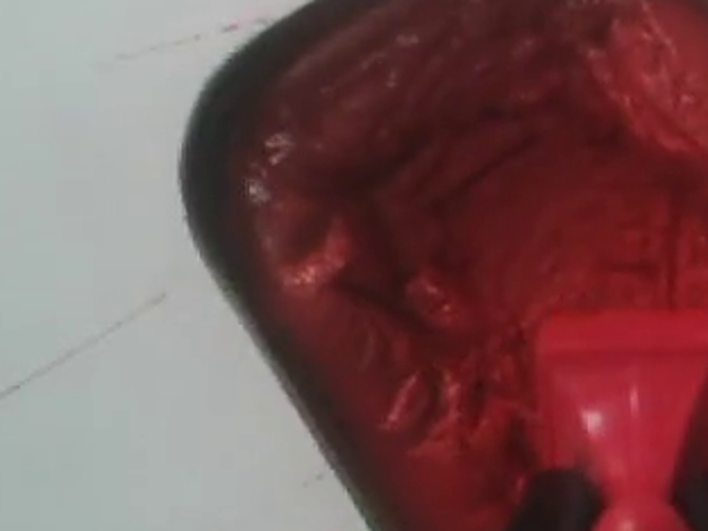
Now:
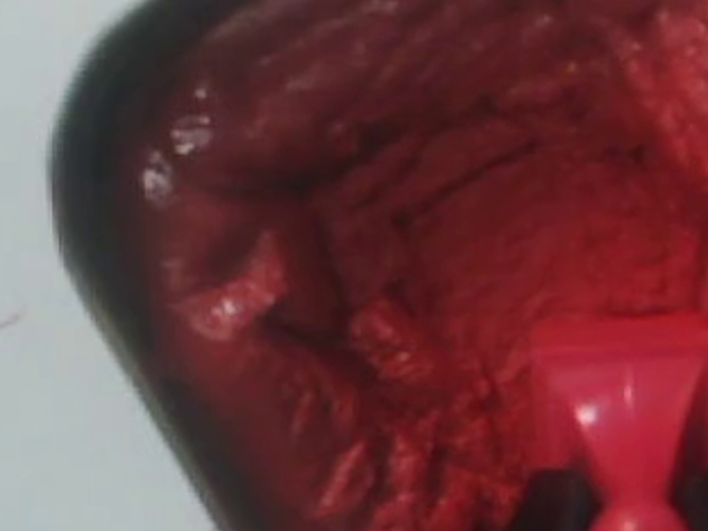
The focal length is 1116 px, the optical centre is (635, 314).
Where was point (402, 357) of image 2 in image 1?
[445, 309]
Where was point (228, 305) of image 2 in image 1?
[310, 271]
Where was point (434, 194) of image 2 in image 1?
[458, 179]
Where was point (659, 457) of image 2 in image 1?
moved
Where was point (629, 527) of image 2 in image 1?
moved
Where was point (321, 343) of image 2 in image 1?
[380, 297]
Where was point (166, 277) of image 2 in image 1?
[265, 253]
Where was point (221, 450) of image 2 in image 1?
[311, 380]
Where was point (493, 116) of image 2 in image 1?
[497, 116]
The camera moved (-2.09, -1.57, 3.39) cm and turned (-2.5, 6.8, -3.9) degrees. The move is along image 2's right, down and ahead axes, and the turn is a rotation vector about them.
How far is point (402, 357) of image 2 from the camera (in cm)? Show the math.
In image 1: (445, 309)
Lens distortion: small
Corrected for the turn = (445, 309) rotated by (2.5, -6.8, 3.9) degrees = (307, 242)
Shift in y = 242 - 357 = -115 px
Pixels from centre = 242 - 314 = -72 px
Depth = (focal length * move down - pixels from centre * move ahead) / shift = (1116 * (-1.57) - (-72) * 3.39) / (-115) = (-1752.12 - (-244.08)) / (-115) = -1508.04 / (-115) = 13.1 cm
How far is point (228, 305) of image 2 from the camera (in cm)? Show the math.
In image 1: (310, 271)
Lens distortion: small
Corrected for the turn = (310, 271) rotated by (2.5, -6.8, 3.9) degrees = (165, 191)
Shift in y = 191 - 305 = -114 px
Pixels from centre = 191 - 314 = -123 px
Depth = (focal length * move down - pixels from centre * move ahead) / shift = (1116 * (-1.57) - (-123) * 3.39) / (-114) = (-1752.12 - (-416.97)) / (-114) = -1335.15 / (-114) = 11.7 cm
